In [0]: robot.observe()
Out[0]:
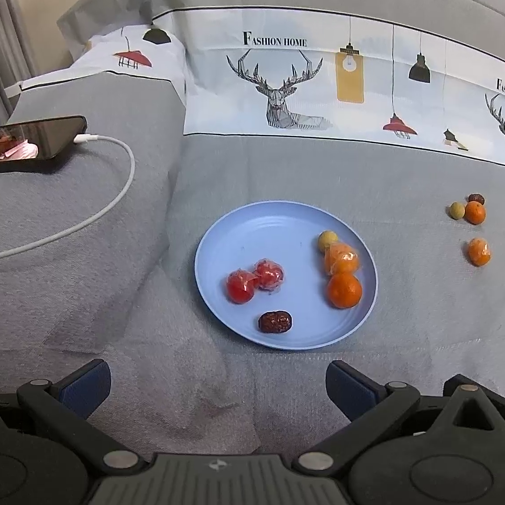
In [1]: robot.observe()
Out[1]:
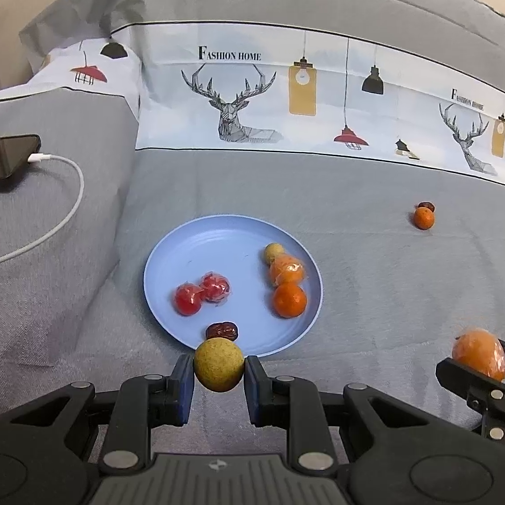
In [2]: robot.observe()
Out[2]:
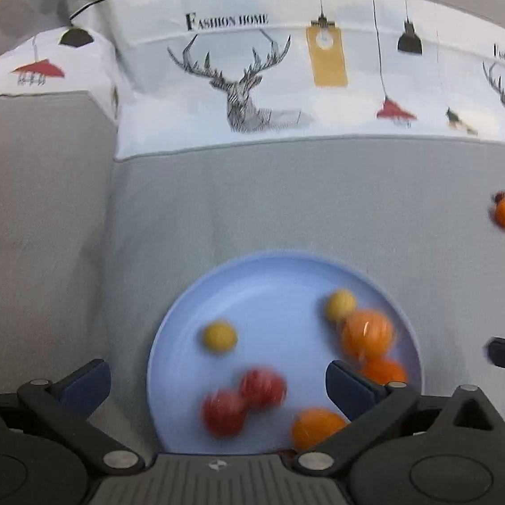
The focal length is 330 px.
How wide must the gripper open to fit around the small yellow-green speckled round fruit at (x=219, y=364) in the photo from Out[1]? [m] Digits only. 0.021
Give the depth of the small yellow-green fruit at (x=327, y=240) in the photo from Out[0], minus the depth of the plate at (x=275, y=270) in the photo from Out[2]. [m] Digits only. 0.097
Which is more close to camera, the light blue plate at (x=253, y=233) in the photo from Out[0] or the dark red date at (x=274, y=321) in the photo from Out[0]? dark red date
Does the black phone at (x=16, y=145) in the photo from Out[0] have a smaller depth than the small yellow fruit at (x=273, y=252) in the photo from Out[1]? yep
